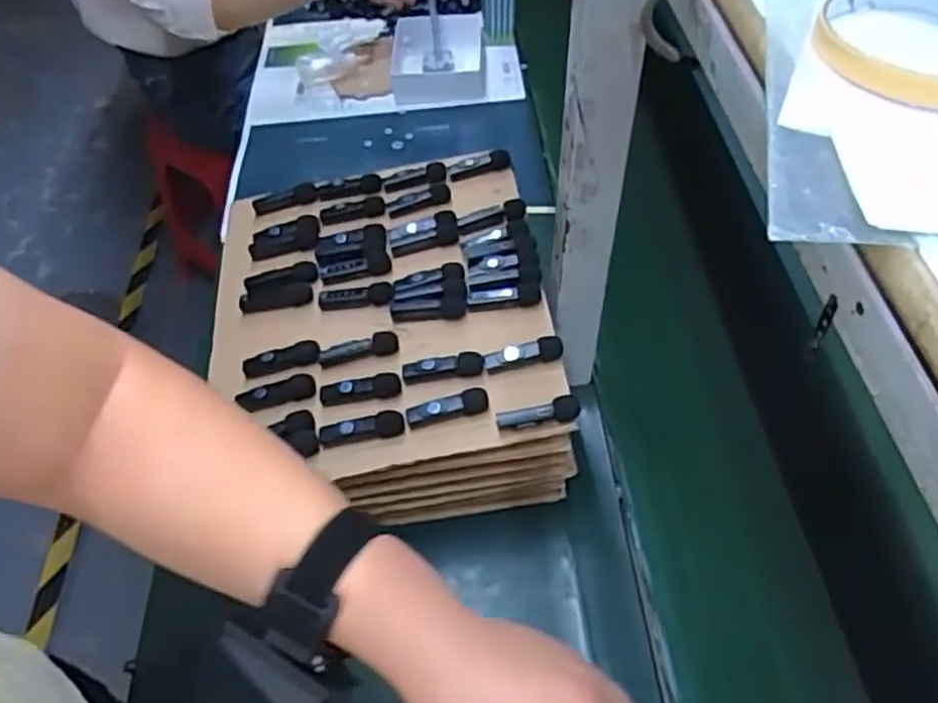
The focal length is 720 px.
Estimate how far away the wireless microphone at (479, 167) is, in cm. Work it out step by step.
Edges: (447, 172), (510, 157)
Real size across the line of sight ≈ 6.6 cm
Size in the image = sqrt((510 - 447)^2 + (172 - 157)^2) = 65 px
Distance from the camera = focal length * real size / size in the image = 720 * 6.6 / 65 = 73.1 cm
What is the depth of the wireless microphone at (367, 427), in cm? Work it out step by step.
Edges: (318, 438), (405, 421)
Real size across the line of sight ≈ 6.8 cm
Size in the image = sqrt((405 - 318)^2 + (438 - 421)^2) = 89 px
Distance from the camera = focal length * real size / size in the image = 720 * 6.8 / 89 = 55.0 cm
